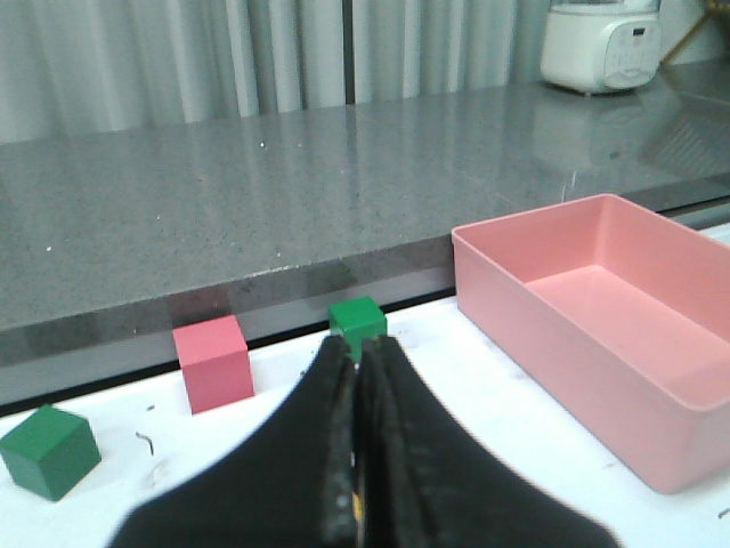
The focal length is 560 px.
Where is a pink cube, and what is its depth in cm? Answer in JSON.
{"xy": [211, 347], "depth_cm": 51.8}
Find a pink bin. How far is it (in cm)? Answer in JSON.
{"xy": [605, 296], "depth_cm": 68.1}
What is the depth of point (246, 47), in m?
1.089
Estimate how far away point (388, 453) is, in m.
0.078
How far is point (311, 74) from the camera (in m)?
1.176
